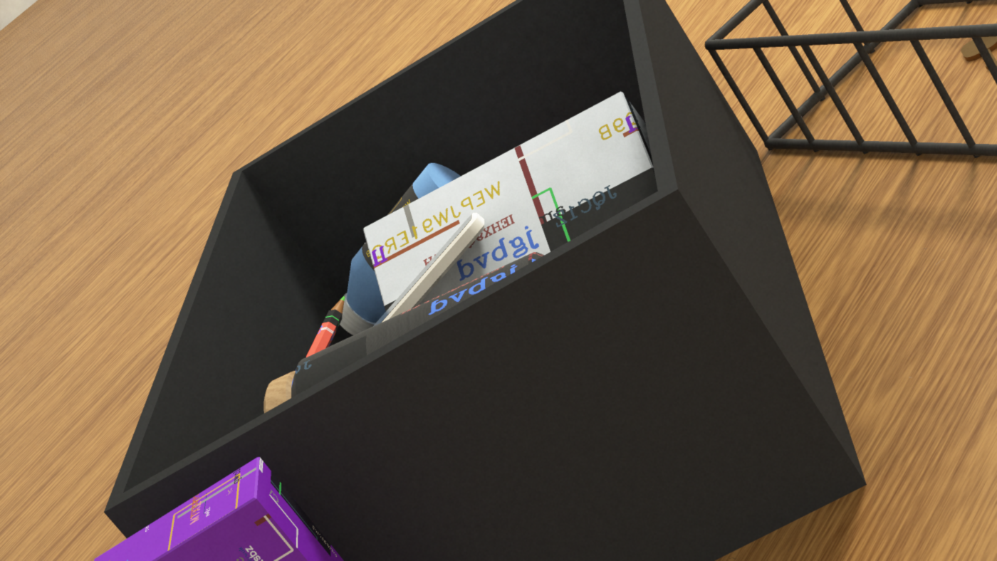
1. How far does the spot at (708, 343) lie from the point of view of this shot, in m? Roughly is fine. Reply in plain English.
The estimated depth of the spot at (708, 343) from the camera is 0.75 meters.
2. Report the depth value at the spot at (551, 537). I need it in m. Roughly is fine. Reply in plain English.
The spot at (551, 537) lies at roughly 0.80 meters from the camera.
3. Is the spot at (990, 557) set back farther from the camera than the spot at (246, 368)? Write 1 for yes and 0 for no.
0
